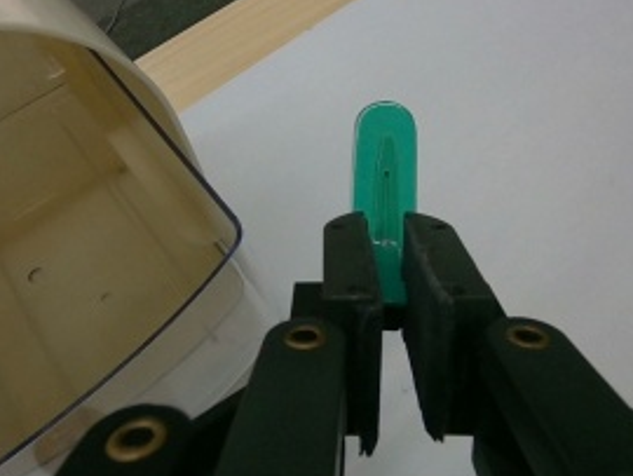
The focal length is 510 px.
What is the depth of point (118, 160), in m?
0.317
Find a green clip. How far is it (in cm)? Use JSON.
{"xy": [385, 153], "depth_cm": 13.5}
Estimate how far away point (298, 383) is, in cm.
6.3
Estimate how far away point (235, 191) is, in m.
0.326
